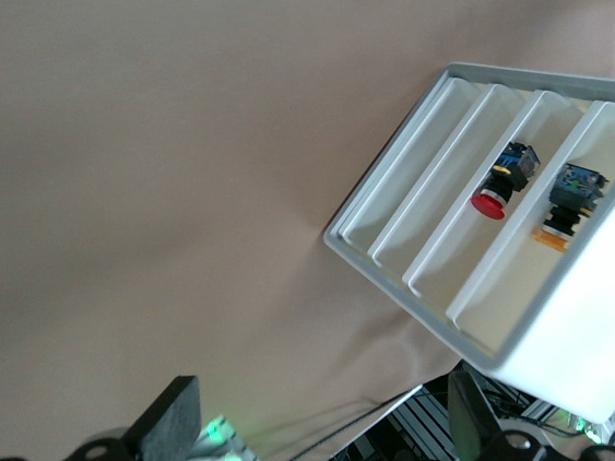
distance from camera to the drawer seen at (442, 188), in centimeters?
47.5

Relative to where the hand is now, is the drawer seen at (442, 188) left or right?
right

Vertically, in the tool's frame, how far is it from the tool tip's line to the drawer seen at (442, 188), in centimeters?
up by 7.4

